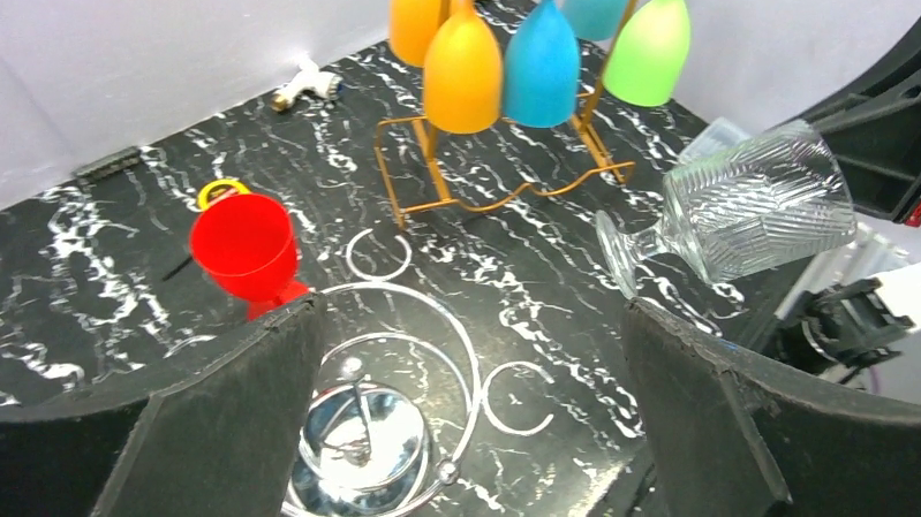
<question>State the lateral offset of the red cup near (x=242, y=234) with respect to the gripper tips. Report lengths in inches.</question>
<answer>8.7 left</answer>
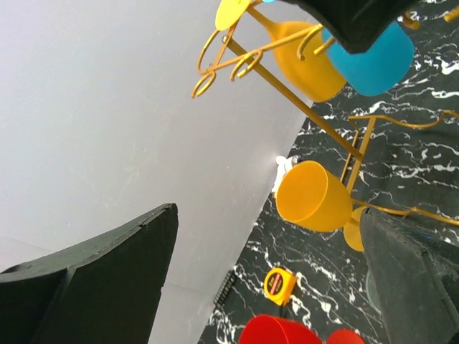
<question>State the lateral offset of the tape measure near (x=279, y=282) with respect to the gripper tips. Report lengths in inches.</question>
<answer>0.6 right</answer>
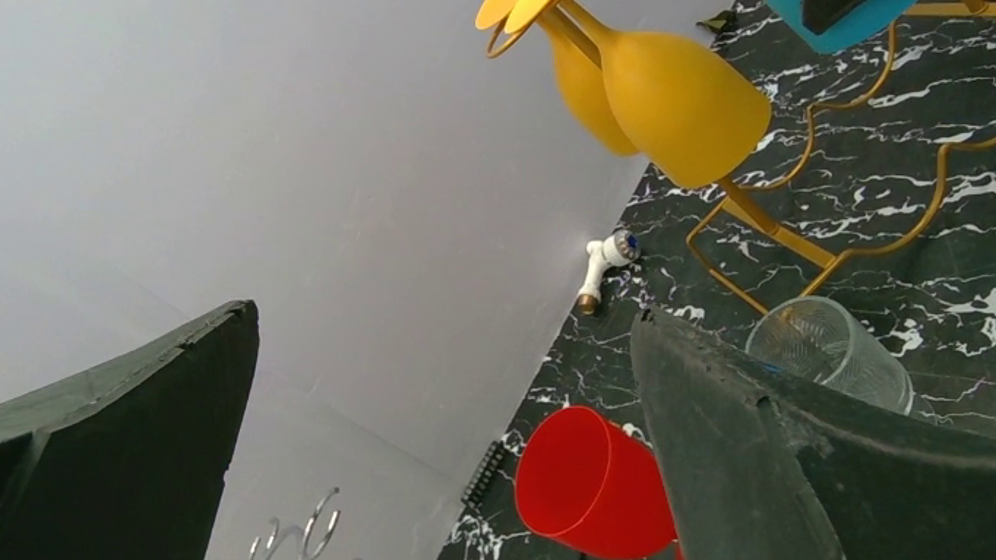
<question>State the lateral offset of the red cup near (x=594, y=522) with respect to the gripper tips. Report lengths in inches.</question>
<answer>3.3 right</answer>
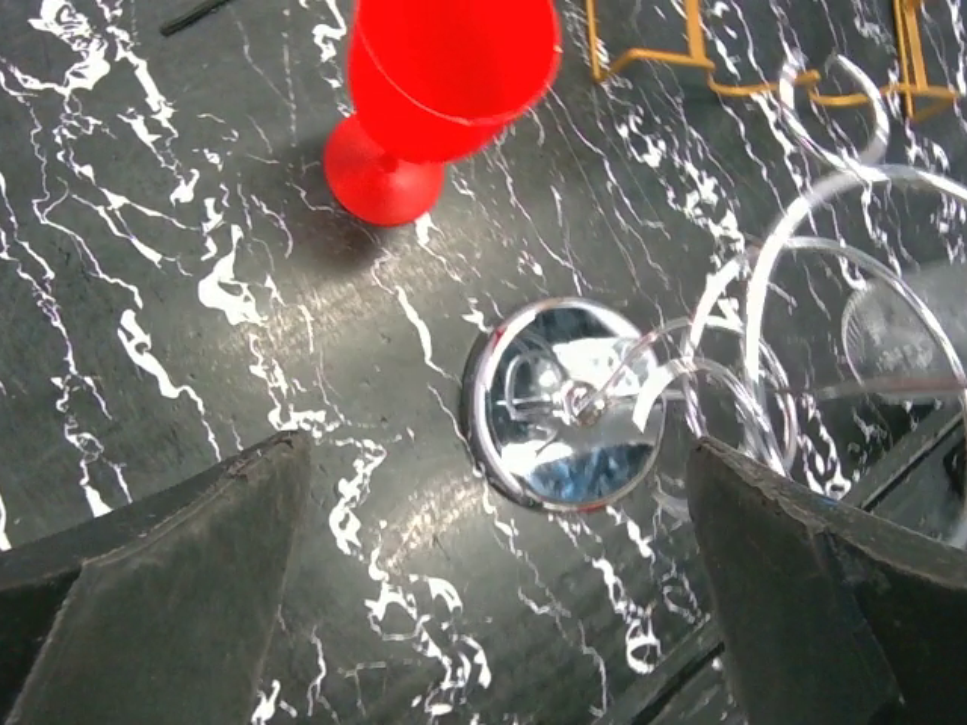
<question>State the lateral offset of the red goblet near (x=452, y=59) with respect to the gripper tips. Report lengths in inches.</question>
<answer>0.9 left</answer>
